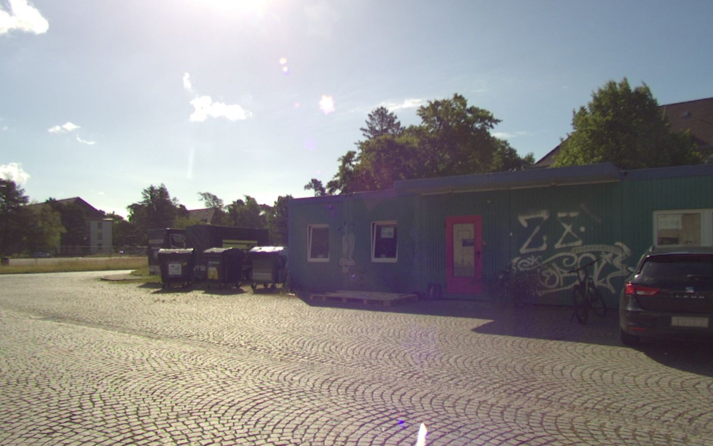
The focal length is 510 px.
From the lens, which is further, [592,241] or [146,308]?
[146,308]

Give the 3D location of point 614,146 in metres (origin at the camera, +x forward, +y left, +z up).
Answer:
(35.73, -17.66, 5.05)

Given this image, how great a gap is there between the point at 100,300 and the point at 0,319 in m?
4.52

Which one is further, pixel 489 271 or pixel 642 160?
pixel 642 160

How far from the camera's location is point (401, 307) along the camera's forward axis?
1300 centimetres

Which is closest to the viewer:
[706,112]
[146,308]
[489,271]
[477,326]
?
[477,326]

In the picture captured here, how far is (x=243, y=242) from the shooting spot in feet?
72.8

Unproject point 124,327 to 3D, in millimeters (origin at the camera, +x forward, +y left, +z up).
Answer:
(10616, 4950, -2161)

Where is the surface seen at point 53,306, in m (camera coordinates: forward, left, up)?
(15.06, 9.21, -2.45)

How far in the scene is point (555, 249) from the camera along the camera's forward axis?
12.1 meters

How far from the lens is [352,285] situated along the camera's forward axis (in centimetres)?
1527

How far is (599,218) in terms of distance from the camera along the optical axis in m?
11.6

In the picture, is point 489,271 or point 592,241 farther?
point 489,271

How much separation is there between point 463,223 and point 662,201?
173 inches

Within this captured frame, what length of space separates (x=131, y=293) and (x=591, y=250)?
15.7 m

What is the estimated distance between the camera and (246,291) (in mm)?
18720

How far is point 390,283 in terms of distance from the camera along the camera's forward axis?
1454 centimetres

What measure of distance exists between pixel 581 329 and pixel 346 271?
7578 mm

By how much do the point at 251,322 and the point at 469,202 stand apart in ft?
20.7

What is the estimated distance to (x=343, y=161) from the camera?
3974 cm

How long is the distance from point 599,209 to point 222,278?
11.9 metres

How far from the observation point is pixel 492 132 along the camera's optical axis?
40.0m

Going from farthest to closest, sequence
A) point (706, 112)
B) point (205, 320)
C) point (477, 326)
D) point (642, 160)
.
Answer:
point (706, 112), point (642, 160), point (205, 320), point (477, 326)
